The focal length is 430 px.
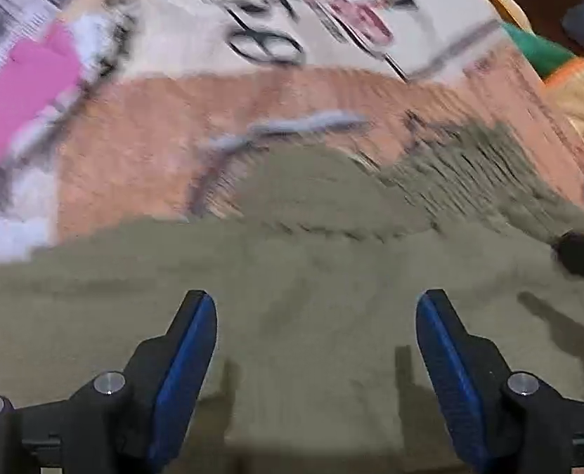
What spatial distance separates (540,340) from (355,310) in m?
0.09

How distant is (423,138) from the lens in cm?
29.0

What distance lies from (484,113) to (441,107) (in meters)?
0.04

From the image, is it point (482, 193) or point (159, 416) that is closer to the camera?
point (159, 416)

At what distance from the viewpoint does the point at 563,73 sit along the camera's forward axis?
1.129 ft

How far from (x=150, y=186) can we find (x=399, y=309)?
165mm

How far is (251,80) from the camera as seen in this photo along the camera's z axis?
29.5 cm

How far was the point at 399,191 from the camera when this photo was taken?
0.21 m

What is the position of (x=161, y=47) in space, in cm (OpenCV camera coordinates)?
(-10.2, -14.2, 29.5)

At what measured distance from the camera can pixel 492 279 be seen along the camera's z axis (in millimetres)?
185

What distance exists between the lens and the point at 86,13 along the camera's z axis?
0.39 m

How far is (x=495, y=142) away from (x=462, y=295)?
10.4cm

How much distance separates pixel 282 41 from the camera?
1.016ft

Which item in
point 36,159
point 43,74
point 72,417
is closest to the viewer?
point 72,417

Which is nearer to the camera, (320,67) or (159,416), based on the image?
(159,416)

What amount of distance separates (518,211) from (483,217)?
0.02m

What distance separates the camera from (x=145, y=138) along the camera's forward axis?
0.874ft

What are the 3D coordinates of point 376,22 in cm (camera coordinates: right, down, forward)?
(8.1, -20.7, 37.4)

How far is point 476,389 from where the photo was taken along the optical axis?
0.257ft

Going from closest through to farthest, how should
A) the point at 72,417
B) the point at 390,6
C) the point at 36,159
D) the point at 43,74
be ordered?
the point at 72,417
the point at 36,159
the point at 43,74
the point at 390,6

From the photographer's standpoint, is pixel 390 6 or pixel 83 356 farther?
pixel 390 6

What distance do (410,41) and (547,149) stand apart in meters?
0.16

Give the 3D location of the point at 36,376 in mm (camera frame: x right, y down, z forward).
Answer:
(-105, 60, 149)
